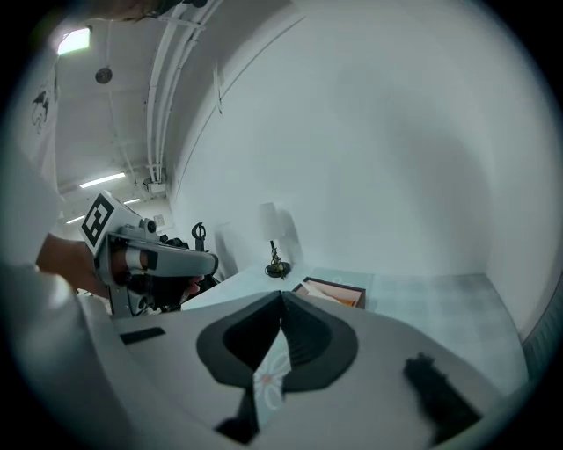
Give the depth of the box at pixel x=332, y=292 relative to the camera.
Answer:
38 centimeters
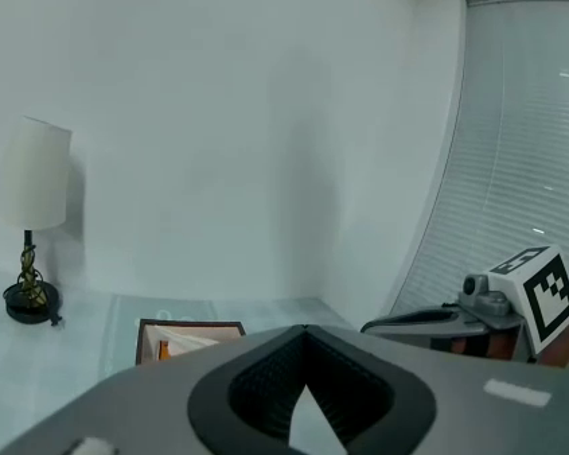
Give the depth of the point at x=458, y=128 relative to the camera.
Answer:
53 centimeters
